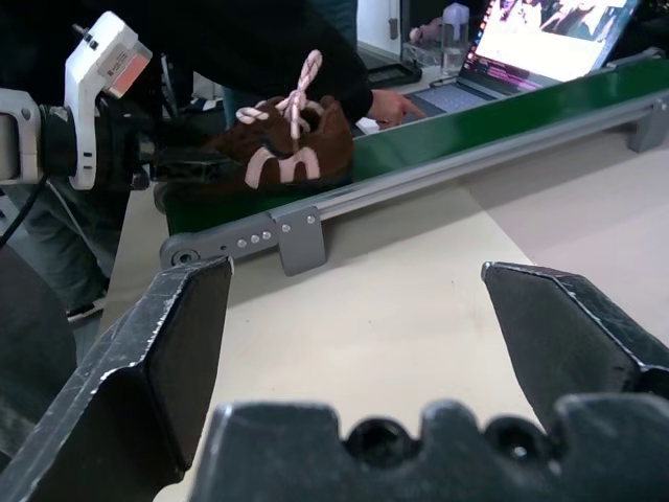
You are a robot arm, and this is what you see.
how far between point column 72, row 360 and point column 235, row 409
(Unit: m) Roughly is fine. ~0.42 meters
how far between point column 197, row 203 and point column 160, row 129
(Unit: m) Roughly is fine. ~0.07 meters
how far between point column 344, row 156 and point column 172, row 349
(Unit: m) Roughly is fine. ~0.32 meters
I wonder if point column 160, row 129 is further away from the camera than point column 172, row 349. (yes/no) yes
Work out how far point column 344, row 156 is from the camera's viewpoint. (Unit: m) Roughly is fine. Its depth is about 0.37 meters.
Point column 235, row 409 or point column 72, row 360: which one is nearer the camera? Should be point column 235, row 409.
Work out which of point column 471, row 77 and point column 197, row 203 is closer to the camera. Closer: point column 197, row 203
